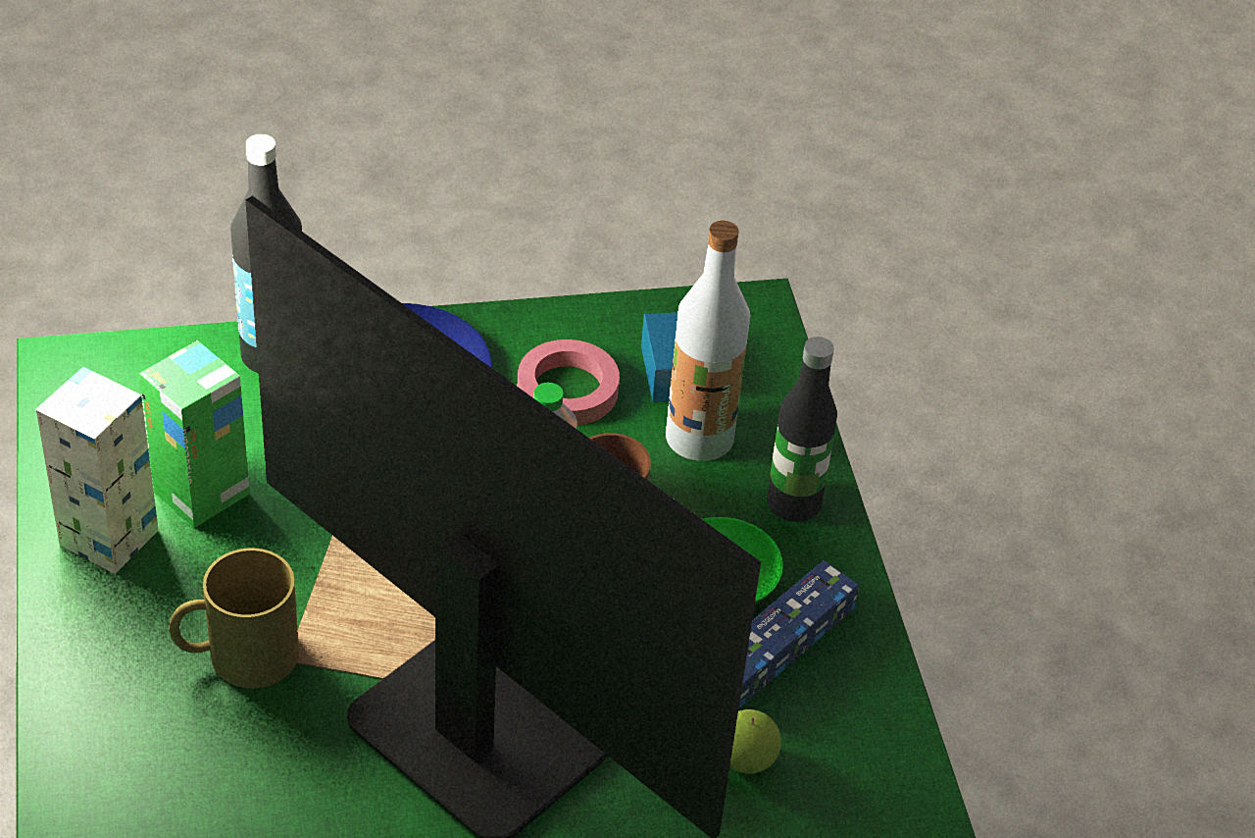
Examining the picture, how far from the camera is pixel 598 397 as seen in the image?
258.0 centimetres

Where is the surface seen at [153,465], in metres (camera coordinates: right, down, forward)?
(-0.496, 0.049, 2.440)

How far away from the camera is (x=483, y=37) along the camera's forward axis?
14.602ft

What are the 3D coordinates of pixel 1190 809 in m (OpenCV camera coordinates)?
(0.794, 0.549, 3.285)

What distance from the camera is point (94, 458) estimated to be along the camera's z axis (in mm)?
2272

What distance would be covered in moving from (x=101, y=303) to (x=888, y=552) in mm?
1367

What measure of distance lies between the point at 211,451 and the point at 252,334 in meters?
0.219

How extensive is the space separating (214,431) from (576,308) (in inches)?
20.30

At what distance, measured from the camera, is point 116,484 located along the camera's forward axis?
2.320 m

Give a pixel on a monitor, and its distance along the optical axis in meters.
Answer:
(497,557), 2.060 meters

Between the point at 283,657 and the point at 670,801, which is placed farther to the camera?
the point at 283,657

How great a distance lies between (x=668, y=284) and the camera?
3992mm

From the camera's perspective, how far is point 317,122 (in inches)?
167.02

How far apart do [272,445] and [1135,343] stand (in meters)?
2.087

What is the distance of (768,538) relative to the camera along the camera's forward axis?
2.434 metres

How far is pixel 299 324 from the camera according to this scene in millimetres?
2097

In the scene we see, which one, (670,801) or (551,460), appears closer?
(551,460)

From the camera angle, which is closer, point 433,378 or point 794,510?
point 433,378
